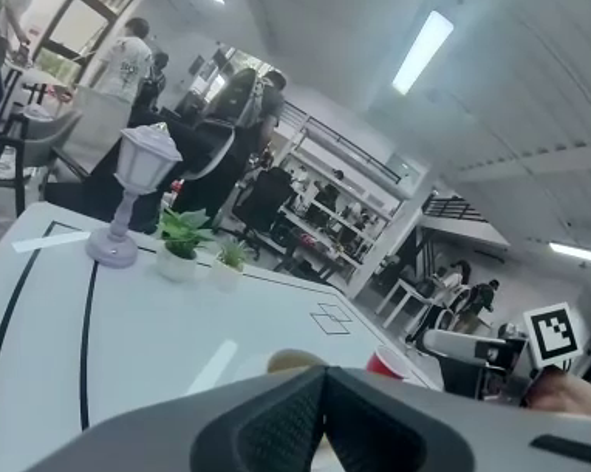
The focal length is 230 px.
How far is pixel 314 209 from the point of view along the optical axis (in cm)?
363.0

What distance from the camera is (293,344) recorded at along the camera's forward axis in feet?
1.178

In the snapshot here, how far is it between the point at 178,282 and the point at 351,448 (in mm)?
334

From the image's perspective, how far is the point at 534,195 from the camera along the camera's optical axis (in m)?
2.143

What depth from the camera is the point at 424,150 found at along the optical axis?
3320 mm

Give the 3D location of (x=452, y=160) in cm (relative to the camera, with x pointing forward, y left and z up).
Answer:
(301.1, -232.3, 119.3)

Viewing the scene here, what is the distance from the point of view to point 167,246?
319mm

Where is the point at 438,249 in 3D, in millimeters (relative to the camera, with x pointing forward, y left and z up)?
(4779, -3274, -279)

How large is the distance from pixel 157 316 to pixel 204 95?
208.85 inches

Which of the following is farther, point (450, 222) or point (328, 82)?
point (450, 222)

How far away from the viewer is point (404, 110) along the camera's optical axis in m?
2.830

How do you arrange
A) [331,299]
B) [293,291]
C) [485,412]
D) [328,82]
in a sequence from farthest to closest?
1. [328,82]
2. [331,299]
3. [293,291]
4. [485,412]

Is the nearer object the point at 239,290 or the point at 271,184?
the point at 239,290

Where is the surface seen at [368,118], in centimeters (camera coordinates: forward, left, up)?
(359.2, -118.1, 198.2)

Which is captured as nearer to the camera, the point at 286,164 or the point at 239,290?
the point at 239,290

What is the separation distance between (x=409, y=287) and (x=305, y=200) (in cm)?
211.8

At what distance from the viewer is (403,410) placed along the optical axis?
2.30 inches

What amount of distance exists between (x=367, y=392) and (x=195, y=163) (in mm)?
1277

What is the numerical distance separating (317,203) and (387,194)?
3.971ft

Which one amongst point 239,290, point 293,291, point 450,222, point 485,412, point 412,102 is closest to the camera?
point 485,412

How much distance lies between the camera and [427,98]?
231.4 cm

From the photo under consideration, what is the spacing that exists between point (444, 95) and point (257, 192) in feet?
8.119

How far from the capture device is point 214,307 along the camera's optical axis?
0.336 meters
